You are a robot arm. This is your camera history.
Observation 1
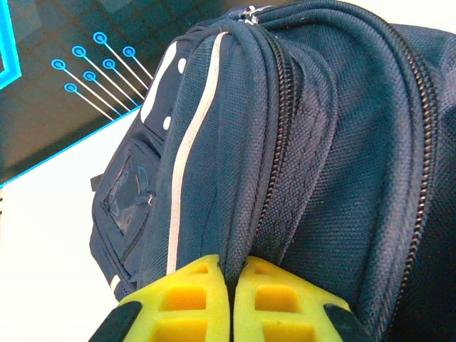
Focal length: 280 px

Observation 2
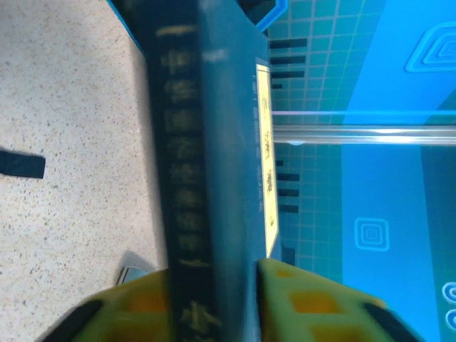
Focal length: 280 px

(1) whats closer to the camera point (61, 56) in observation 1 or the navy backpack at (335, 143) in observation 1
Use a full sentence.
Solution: Of the two, point (61, 56) in observation 1 and the navy backpack at (335, 143) in observation 1, the one nearest the camera is the navy backpack at (335, 143) in observation 1.
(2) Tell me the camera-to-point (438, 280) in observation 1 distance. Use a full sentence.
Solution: The camera sees point (438, 280) in observation 1 at a depth of 3.1 inches.
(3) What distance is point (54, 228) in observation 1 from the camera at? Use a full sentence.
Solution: The distance from the camera to point (54, 228) in observation 1 is 17.8 inches.
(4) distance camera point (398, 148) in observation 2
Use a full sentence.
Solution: Point (398, 148) in observation 2 sits 28.0 inches from the camera.
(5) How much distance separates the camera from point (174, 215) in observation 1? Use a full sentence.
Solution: In camera coordinates, point (174, 215) in observation 1 has a depth of 4.2 inches.
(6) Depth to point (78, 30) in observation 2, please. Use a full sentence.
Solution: The camera is separated from point (78, 30) in observation 2 by 14.0 inches.
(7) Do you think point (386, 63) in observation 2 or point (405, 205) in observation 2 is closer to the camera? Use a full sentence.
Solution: Between point (386, 63) in observation 2 and point (405, 205) in observation 2, the lens is nearest to point (386, 63) in observation 2.
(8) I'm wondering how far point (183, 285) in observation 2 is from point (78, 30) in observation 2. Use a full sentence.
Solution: The real-world distance between point (78, 30) in observation 2 and point (183, 285) in observation 2 is approximately 16.0 inches.
